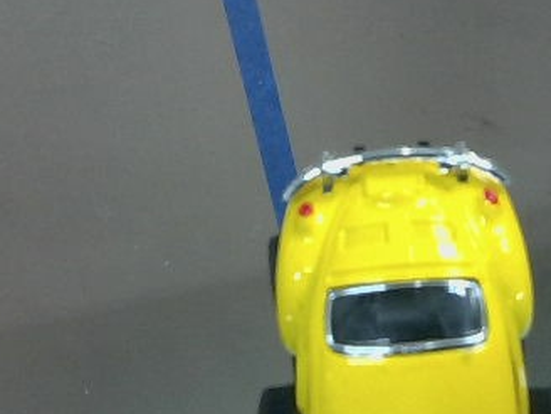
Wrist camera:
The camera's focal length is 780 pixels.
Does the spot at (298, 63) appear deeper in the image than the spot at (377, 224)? yes
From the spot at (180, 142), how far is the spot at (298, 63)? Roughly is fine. 0.05 meters
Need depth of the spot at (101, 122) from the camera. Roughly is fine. 0.25 meters
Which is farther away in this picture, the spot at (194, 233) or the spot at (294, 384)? the spot at (194, 233)
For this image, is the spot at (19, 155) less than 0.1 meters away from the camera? no
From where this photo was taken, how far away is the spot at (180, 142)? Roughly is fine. 0.25 meters
